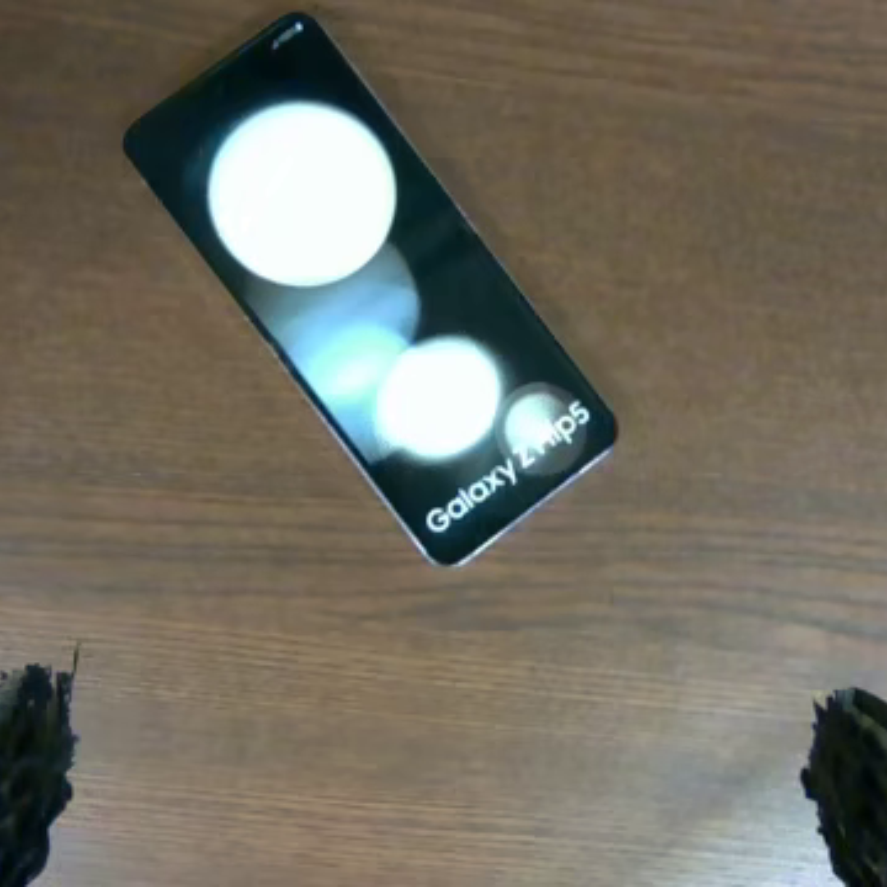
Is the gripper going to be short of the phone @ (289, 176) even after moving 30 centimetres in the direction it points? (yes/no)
no

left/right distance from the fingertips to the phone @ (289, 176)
Should be 5.0 centimetres left.

